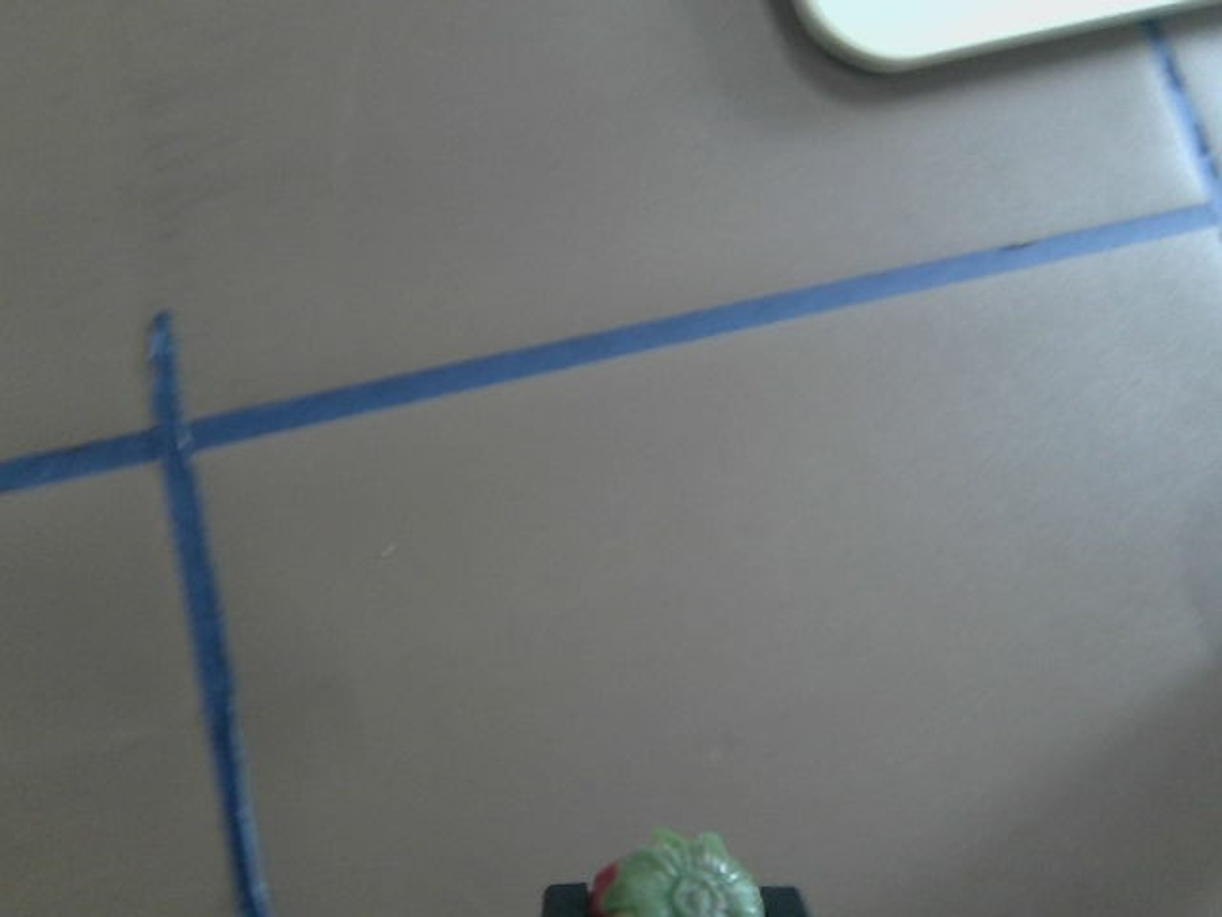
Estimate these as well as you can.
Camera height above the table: 10.7 inches
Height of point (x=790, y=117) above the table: 0.0 inches
